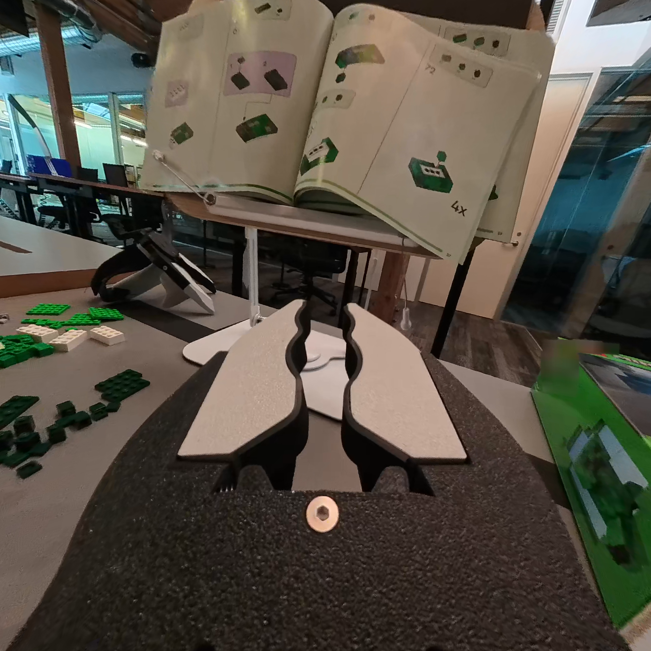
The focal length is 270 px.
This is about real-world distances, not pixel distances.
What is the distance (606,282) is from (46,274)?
3.849 meters

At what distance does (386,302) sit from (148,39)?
5.635 metres

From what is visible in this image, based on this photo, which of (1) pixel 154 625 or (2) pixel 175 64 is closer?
(1) pixel 154 625

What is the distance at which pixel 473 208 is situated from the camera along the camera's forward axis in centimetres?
22.8

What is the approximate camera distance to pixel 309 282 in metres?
2.585

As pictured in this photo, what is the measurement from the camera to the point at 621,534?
14.4 cm

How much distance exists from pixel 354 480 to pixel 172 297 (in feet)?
1.204

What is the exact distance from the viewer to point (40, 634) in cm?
4.0

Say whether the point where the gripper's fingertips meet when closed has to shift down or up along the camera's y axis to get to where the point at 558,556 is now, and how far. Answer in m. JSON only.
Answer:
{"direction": "down", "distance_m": 0.050}

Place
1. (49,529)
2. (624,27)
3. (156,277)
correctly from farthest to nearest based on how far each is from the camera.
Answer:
(624,27)
(156,277)
(49,529)

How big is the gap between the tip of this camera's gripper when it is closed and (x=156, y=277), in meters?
0.394

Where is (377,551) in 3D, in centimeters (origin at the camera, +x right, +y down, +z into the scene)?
(0.9, 3.7, 4.5)

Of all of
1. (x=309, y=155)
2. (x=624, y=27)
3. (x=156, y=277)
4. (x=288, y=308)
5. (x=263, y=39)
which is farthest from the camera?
(x=624, y=27)

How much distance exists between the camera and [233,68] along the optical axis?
25.4cm

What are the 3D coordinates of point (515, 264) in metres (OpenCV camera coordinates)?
(2.135, -0.689, 3.073)

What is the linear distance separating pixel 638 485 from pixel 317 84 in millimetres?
370

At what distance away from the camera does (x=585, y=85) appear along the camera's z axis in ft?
8.210

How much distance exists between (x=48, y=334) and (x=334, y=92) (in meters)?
0.368

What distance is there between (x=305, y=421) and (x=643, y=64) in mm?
4150

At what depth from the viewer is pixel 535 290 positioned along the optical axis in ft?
10.181

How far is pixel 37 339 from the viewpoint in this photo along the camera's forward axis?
287 mm

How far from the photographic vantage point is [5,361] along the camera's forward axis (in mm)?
244

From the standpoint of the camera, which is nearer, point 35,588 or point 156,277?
point 35,588

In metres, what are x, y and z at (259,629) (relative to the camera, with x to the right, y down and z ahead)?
(-0.009, 0.042, 0.038)

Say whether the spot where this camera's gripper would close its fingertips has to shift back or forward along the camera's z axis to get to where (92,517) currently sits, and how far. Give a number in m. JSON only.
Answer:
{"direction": "back", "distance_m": 0.091}

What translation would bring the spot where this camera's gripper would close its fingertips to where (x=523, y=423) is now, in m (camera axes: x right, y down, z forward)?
(0.205, 0.112, 0.140)

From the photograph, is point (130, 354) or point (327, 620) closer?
point (327, 620)
